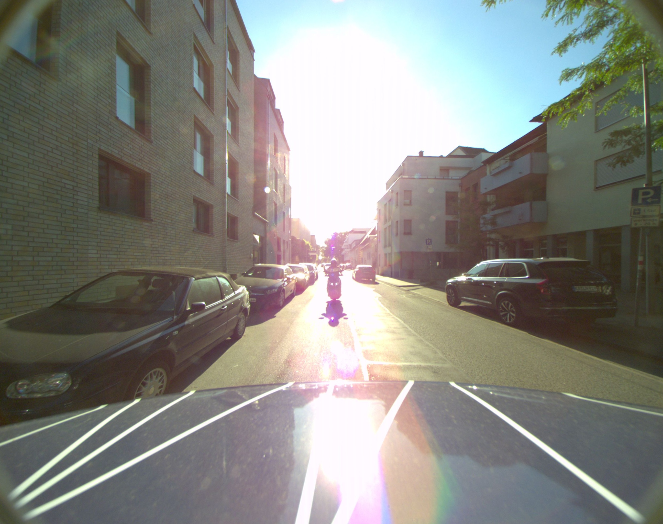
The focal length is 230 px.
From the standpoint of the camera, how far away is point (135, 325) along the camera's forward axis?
267cm

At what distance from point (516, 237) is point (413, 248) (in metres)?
8.82

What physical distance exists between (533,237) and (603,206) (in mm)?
3618

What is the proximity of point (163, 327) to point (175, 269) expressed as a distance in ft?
18.4

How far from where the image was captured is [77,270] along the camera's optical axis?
453cm

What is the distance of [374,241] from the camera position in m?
38.0

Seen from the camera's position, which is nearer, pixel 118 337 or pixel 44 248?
pixel 118 337

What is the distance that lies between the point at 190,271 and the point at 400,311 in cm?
752

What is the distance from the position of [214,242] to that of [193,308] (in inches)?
283

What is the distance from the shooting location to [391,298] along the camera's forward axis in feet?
37.2

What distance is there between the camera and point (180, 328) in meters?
2.85

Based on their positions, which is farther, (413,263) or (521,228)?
(413,263)

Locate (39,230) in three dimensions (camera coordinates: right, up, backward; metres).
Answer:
(-5.00, 0.59, -3.97)

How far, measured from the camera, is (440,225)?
76.2ft

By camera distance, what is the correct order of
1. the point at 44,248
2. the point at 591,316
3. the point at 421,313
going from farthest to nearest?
the point at 421,313
the point at 591,316
the point at 44,248

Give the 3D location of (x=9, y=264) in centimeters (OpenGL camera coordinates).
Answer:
(-501, 0, -361)

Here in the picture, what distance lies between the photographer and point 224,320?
12.9 feet

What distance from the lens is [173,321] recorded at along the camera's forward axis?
2841 millimetres

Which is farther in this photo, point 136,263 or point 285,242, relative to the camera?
point 285,242

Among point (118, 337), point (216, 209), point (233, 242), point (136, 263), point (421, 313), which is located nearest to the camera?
point (118, 337)

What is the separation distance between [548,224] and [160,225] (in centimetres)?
1842

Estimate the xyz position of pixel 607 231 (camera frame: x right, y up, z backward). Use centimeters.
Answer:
(1272, 152, -1080)

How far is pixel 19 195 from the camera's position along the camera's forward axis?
146 inches
